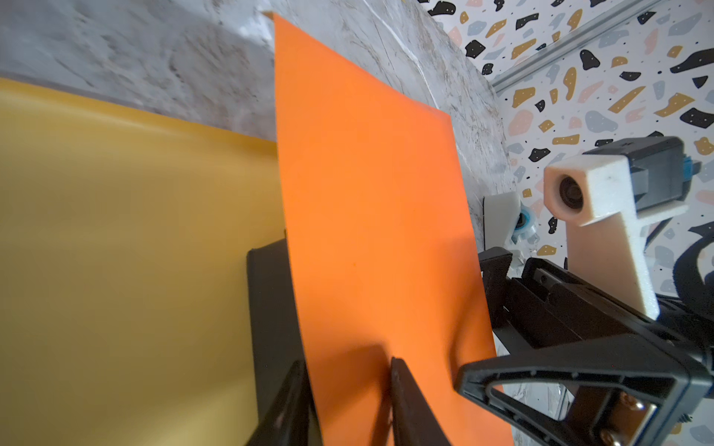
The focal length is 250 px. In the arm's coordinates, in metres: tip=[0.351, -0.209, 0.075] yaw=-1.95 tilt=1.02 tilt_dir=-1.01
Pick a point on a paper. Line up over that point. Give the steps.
Paper: pixel (390, 298)
Where the gripper would land: (353, 373)
Offset right in the picture ~ 0.007 m
Offset up in the picture ~ 0.025 m
Picture right, in the arm's axes = (cos(yaw), sin(yaw)) = (cos(-1.95), sin(-1.95)) = (-0.370, -0.929)
Picture up, in the arm's axes = (-sin(yaw), cos(yaw)) = (0.929, -0.370)
Move = offset right * picture right + offset up * picture up = 0.007 * (-0.370, -0.929) + 0.025 * (0.929, -0.370) = (0.021, -0.016) m
Target = tip + move = (0.351, -0.209) + (0.021, -0.016) = (0.372, -0.225) m
Length of the move = sqrt(0.021**2 + (-0.016)**2) = 0.026 m
Lined up before the move (within 0.02 m)? 0.026 >= 0.02, so no
